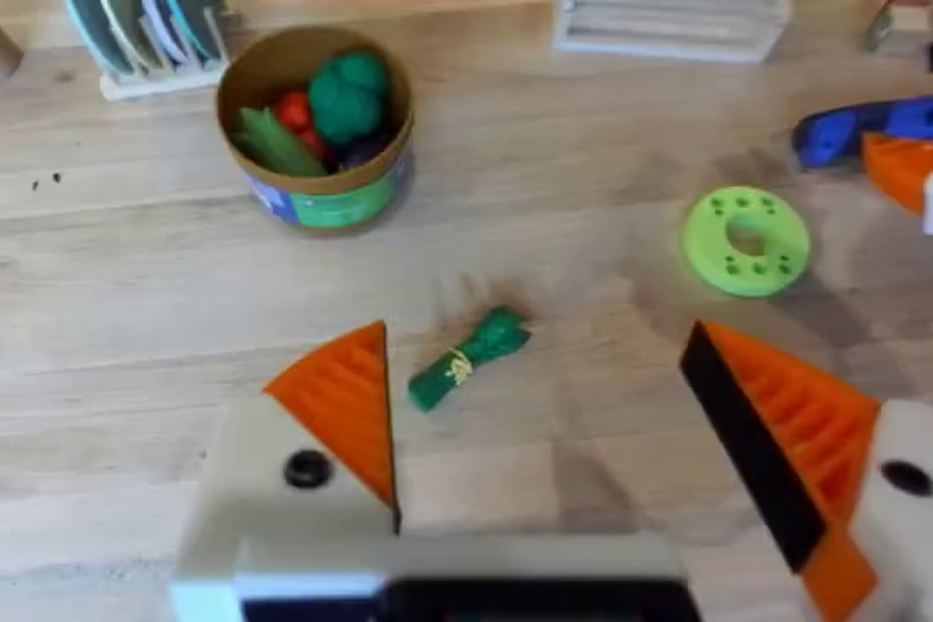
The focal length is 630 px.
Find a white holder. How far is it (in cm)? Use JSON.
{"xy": [729, 31], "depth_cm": 55.4}
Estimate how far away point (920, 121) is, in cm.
48.5
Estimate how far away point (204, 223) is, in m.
0.515
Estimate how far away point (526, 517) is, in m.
0.423
